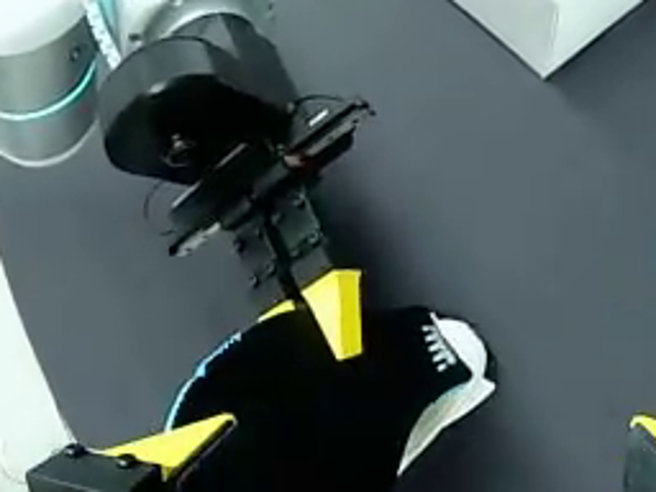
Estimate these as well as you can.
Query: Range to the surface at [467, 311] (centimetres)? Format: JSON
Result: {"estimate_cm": 48.7}
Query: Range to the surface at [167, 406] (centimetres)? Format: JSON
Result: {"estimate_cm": 55.1}
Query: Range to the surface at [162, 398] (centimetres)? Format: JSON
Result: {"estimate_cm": 55.5}
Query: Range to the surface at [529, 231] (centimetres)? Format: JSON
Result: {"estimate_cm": 48.7}
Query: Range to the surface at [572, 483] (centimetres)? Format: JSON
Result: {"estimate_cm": 42.3}
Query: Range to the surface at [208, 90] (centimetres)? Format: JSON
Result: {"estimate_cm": 21.7}
